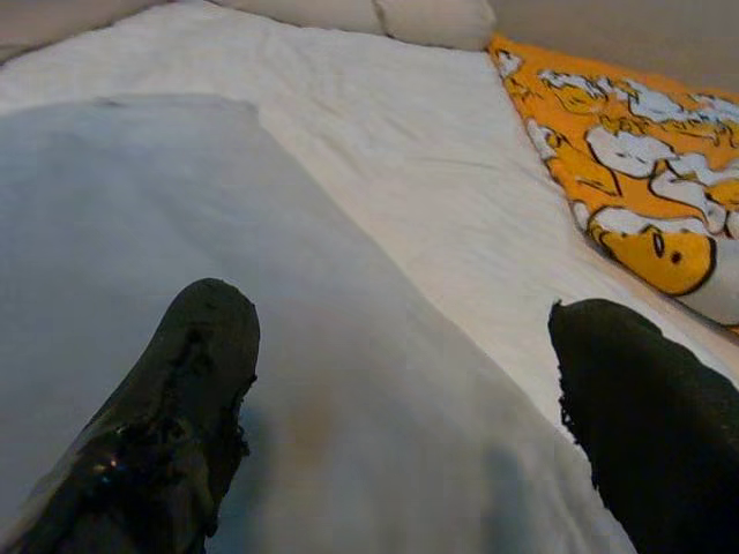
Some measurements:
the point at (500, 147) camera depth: 65.7 centimeters
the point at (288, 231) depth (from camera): 20.3 centimeters
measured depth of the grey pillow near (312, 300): 17.3 centimeters
